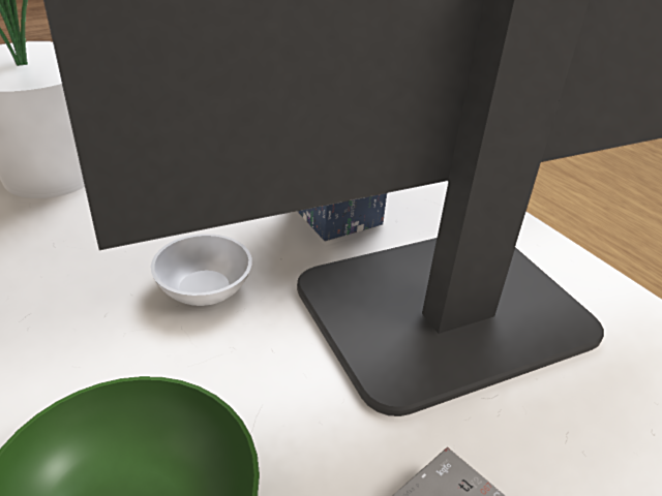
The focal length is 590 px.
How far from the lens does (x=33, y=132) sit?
0.560 meters

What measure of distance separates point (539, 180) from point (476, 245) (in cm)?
163.5

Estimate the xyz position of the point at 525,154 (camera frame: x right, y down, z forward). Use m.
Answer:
(0.129, -0.062, 0.396)

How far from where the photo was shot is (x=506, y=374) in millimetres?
444

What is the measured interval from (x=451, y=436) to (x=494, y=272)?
12.9 cm

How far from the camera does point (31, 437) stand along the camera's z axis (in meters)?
0.351

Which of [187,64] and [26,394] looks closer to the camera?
[187,64]

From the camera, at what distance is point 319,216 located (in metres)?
0.576

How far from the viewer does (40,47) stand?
62.1 cm

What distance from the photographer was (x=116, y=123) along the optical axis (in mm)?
296

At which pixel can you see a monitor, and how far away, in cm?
(382, 123), 36.5 cm

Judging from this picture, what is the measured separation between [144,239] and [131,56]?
10.6 cm

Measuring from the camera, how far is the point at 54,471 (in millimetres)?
355

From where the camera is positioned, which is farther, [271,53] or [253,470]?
[253,470]

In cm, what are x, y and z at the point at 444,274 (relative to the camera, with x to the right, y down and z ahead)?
(8.5, 2.0, 44.6)

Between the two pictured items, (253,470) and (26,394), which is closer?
(253,470)

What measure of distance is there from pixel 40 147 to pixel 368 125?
1.220 ft

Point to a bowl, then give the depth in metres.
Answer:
(202, 268), 0.529 metres

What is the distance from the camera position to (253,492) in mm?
324
